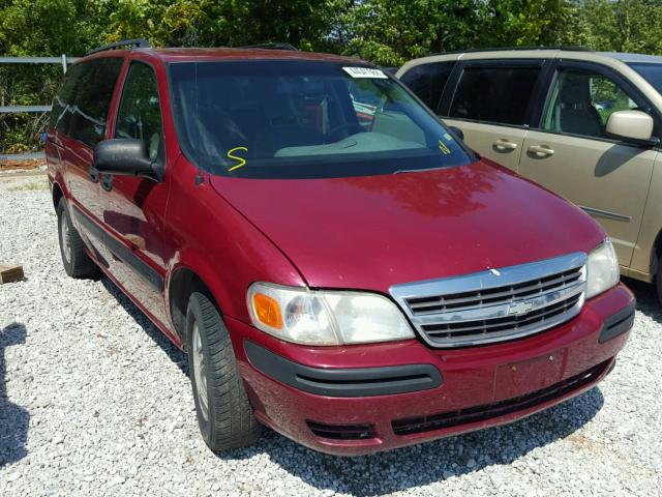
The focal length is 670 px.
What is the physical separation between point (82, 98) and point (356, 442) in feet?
11.5

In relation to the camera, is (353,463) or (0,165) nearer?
(353,463)

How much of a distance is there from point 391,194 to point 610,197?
2.46 metres

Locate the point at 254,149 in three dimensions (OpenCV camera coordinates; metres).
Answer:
(-0.37, -0.48, 3.25)

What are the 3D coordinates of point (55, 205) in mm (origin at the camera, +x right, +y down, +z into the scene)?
(-2325, -362, 5668)

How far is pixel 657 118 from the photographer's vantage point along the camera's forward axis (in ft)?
14.9

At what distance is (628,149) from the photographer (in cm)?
466

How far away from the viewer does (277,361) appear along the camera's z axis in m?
2.42

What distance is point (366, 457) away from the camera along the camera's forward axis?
3.00 metres

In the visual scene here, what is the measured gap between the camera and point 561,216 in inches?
119

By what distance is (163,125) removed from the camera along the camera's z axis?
3.34 meters

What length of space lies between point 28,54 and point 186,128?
37.4 ft

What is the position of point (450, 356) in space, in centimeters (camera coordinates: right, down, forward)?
(43, 39, 242)

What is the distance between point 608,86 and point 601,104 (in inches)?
6.3

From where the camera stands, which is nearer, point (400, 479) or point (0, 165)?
point (400, 479)

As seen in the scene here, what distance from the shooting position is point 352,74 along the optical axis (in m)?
4.03

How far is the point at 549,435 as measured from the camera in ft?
10.4

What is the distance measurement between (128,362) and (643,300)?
3664 mm

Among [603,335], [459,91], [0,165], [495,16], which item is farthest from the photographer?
[495,16]

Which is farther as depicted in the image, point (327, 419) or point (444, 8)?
point (444, 8)

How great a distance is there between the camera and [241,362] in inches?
103

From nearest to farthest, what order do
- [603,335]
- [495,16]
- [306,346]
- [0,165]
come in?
[306,346]
[603,335]
[0,165]
[495,16]

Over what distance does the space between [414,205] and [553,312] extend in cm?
71
